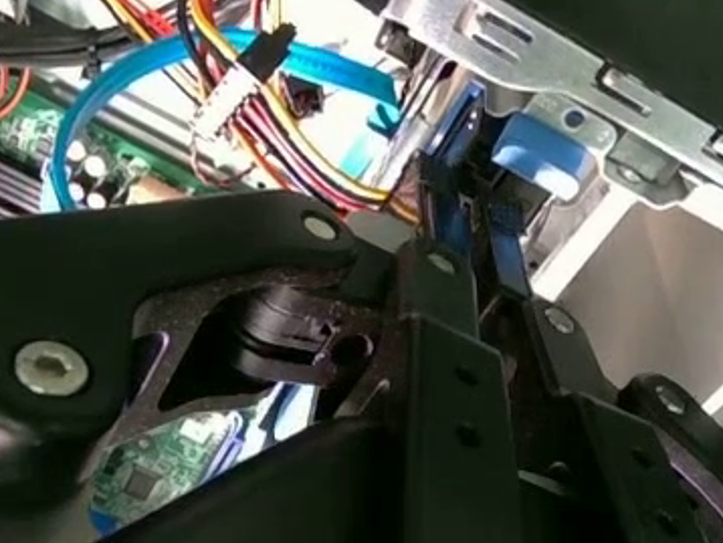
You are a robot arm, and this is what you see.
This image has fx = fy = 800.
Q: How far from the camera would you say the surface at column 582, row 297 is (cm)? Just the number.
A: 31.5
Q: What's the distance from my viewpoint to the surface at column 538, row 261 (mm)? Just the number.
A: 170
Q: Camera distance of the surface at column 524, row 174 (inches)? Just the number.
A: 5.9
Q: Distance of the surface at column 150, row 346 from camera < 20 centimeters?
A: Yes.
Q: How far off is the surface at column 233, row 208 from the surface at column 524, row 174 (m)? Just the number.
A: 0.066
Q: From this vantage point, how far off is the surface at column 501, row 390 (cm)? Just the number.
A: 9.3
